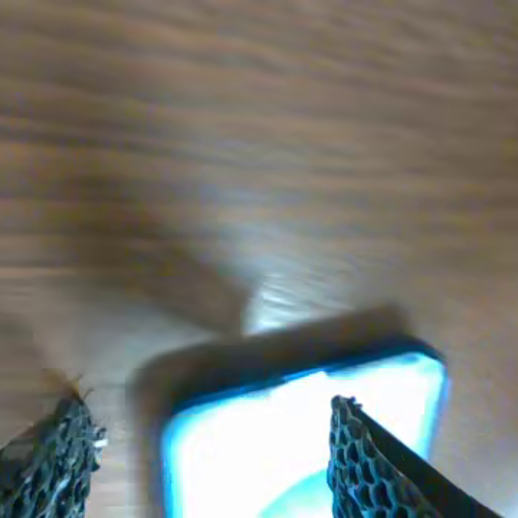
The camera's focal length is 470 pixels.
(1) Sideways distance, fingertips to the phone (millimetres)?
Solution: 7 mm right
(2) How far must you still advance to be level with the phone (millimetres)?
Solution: 6 mm
